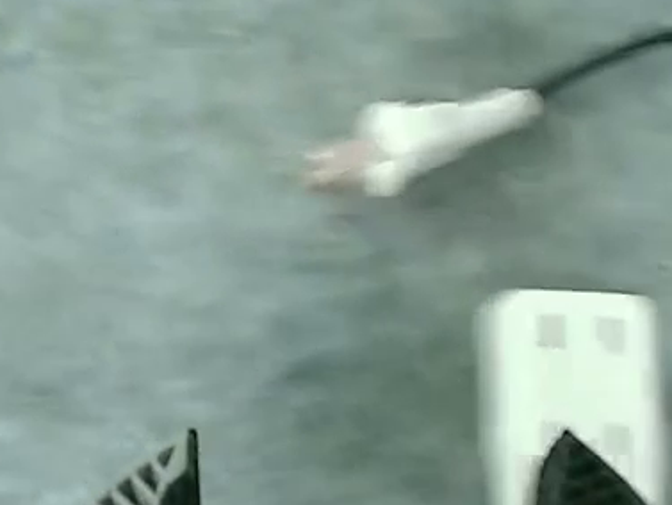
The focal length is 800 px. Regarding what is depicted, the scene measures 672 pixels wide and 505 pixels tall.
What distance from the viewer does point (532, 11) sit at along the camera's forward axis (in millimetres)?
201

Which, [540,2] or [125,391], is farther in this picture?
[540,2]

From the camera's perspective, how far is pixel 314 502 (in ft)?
0.569

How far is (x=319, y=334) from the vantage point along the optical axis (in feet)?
0.593

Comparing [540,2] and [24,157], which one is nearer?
[24,157]

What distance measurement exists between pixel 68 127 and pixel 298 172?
53 mm

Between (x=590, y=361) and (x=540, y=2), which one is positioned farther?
(x=540, y=2)

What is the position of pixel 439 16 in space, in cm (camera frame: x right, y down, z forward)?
(2.4, -5.5, 19.8)

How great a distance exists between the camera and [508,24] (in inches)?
7.87

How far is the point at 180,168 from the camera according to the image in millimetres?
184

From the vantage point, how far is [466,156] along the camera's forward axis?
193 mm

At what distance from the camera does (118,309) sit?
17.6 centimetres

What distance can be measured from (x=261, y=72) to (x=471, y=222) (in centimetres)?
6.0

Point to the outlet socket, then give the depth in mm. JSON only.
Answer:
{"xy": [571, 393], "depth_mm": 164}

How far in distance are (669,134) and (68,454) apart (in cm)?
15.7

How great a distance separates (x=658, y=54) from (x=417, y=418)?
105mm

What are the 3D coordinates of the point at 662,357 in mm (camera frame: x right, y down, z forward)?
(75, 24, 189)

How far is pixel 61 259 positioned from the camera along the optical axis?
177 mm
